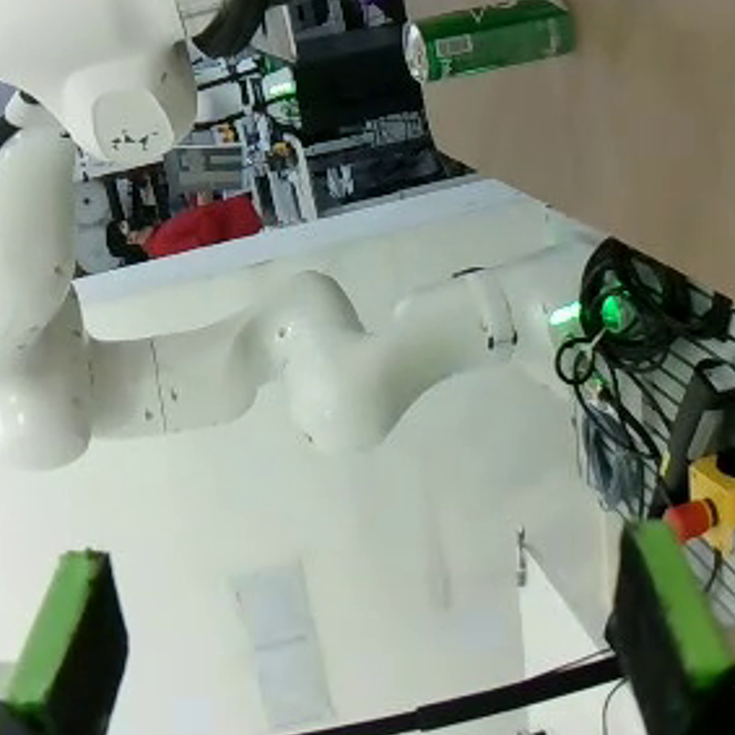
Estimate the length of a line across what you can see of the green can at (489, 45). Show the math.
Physical span ≈ 5.2 cm
Edges: (482, 6), (494, 69)
Apparent span = √((494 − 482)² + (69 − 6)²) = 64 px
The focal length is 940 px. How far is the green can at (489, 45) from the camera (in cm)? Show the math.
Depth = focal length × physical span / apparent span = 940 × 5.2 / 64 = 76.4 cm
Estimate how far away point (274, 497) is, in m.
2.159
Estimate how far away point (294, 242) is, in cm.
213.3
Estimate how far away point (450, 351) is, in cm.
102.4
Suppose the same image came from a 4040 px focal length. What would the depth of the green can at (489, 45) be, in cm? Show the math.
Depth = focal length × physical span / apparent span = 4040 × 5.2 / 64 = 328.2 cm
